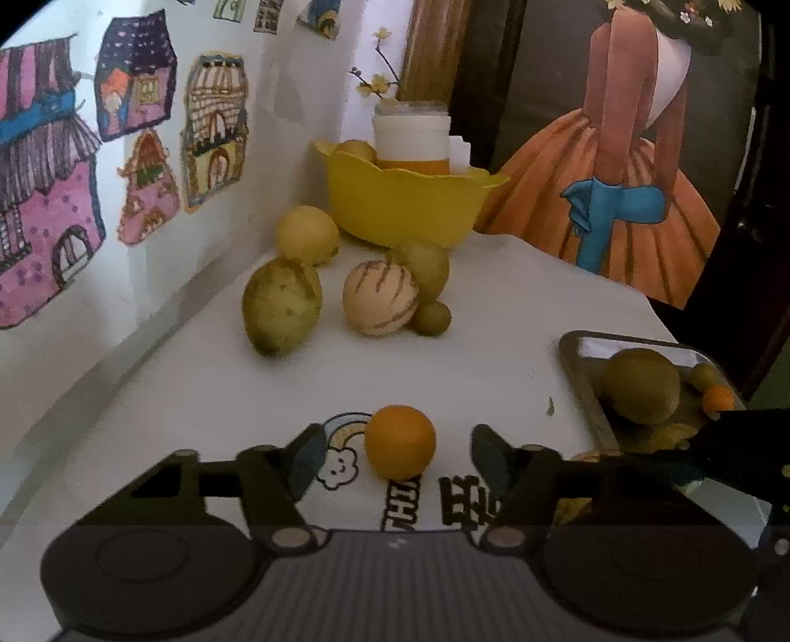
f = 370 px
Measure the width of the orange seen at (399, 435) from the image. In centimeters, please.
3.1

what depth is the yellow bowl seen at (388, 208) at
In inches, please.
13.0

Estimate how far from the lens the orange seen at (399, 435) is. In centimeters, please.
15.2

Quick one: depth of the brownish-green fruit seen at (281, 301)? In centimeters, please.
20.2

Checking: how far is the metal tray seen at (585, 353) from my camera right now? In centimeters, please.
28.3

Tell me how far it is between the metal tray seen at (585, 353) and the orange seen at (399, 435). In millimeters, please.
209

